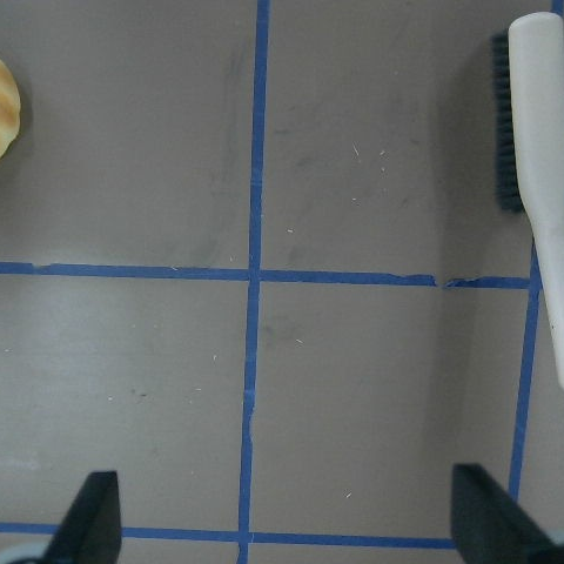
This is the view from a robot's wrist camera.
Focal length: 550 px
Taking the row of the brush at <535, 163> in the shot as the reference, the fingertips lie below it.
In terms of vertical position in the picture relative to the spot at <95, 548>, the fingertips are further up.
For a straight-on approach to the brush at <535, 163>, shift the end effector 20 cm right and 12 cm up.
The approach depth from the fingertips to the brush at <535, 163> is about 25 cm.
